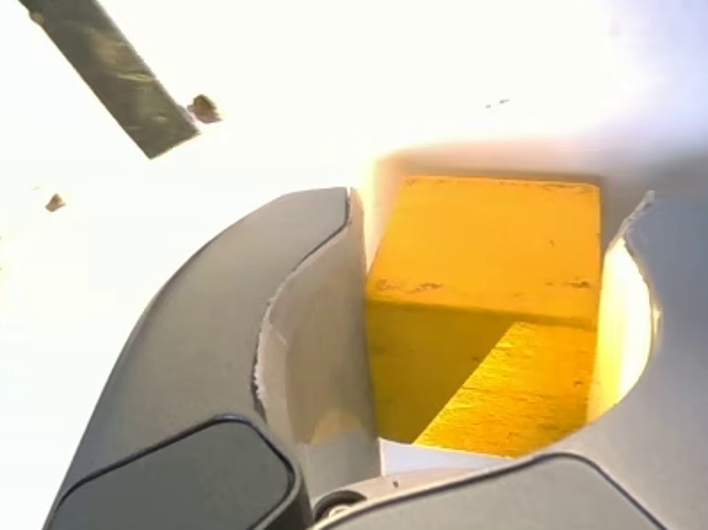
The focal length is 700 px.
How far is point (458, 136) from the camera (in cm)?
14.9
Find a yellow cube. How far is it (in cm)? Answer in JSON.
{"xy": [484, 280], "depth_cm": 11.9}
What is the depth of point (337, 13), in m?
0.14
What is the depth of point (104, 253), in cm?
20.5
